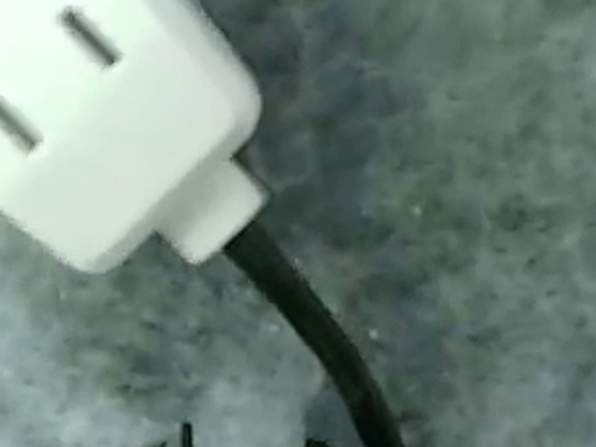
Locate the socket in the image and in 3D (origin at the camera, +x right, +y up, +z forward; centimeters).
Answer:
(2, 40), at (-2.7, 1.7, 8.3)

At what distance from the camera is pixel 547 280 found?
10.8 cm

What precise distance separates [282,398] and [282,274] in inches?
0.82

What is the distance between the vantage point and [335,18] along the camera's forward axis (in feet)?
0.329

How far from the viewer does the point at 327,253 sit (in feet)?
0.351

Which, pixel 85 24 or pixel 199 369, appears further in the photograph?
pixel 199 369

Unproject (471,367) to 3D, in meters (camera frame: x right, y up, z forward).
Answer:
(0.022, -0.018, 0.111)

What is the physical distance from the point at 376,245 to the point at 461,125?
1.7 centimetres

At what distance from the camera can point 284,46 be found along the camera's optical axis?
101 millimetres

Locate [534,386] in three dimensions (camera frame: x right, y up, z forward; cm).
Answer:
(3.0, -2.1, 11.2)

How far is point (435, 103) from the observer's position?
103 mm

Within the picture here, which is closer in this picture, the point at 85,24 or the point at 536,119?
the point at 85,24

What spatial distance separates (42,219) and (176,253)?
0.022 meters

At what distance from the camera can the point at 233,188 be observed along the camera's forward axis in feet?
0.308

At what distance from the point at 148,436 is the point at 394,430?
32 mm

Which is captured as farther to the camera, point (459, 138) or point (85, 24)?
point (459, 138)

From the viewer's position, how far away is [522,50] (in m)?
0.102

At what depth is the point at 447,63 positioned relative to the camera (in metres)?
0.102
